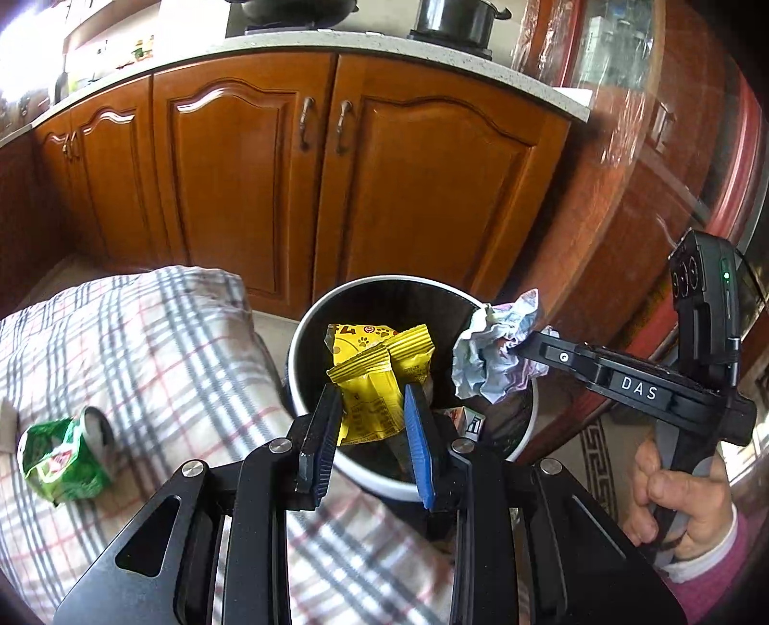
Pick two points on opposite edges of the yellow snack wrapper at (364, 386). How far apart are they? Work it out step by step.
Real span: about 4.1 cm
Opposite edges: (360, 352), (372, 441)
Span in pixels = sqrt((372 - 360)^2 + (441 - 352)^2) = 90 px
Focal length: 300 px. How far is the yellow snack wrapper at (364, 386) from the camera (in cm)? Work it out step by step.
Depth = focal length * real span / span in pixels = 300 * 4.1 / 90 = 13.7 cm
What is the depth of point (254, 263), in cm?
71.6
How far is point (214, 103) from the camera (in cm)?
43.4
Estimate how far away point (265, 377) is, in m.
0.21
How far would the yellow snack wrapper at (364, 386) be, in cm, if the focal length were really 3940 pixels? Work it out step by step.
Depth = focal length * real span / span in pixels = 3940 * 4.1 / 90 = 179.5 cm
